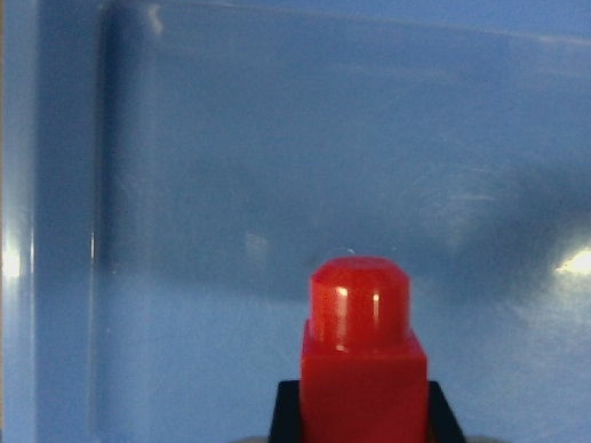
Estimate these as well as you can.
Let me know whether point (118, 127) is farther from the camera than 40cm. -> no
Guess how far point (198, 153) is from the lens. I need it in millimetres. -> 233mm
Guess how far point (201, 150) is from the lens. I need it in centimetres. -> 23.3cm
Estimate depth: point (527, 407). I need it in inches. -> 9.6in
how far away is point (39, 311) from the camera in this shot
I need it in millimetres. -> 222mm
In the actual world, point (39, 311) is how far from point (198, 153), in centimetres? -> 9.1cm
